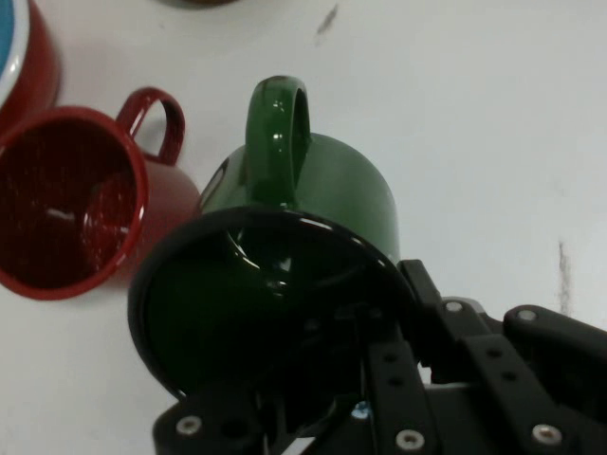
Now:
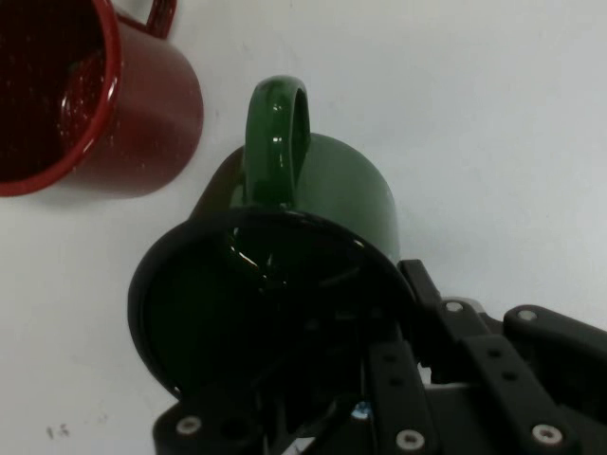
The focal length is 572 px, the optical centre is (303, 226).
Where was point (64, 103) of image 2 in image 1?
[86, 218]
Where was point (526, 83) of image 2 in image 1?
[463, 194]
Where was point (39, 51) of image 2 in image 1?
[70, 177]
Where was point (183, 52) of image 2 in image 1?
[187, 173]
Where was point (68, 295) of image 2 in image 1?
[87, 382]
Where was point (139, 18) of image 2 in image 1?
[152, 150]
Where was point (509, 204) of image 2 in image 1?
[457, 290]
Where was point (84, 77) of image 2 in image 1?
[104, 195]
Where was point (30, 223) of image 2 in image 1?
[54, 319]
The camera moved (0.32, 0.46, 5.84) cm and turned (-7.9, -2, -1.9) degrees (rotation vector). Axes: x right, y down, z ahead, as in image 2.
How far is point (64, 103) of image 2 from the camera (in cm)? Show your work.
Match in image 1: (86, 218)
Lens distortion: small
Without the rotation = (86, 218) rotated by (7.9, 2, 1.9) degrees = (108, 132)
Disparity in x = 108 − 64 = 44 px
Pixels from centre = 108 − 303 = -195 px
Depth = (focal length × move right − pixels from centre × move ahead) / disparity = (572 × 0.32 − (-195) × 5.84) / 44 = (183.04 − (-1138.8)) / 44 = 1321.84 / 44 = 30.0 cm
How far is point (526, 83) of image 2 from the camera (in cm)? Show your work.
Match in image 1: (463, 194)
Lens distortion: small
Without the rotation = (463, 194) rotated by (7.9, 2, 1.9) degrees = (490, 119)
Disparity in x = 490 − 526 = -36 px
Pixels from centre = 490 − 303 = 187 px
Depth = (focal length × move right − pixels from centre × move ahead) / disparity = (572 × 0.32 − 187 × 5.84) / (-36) = (183.04 − 1092.08) / (-36) = -909.04 / (-36) = 25.3 cm
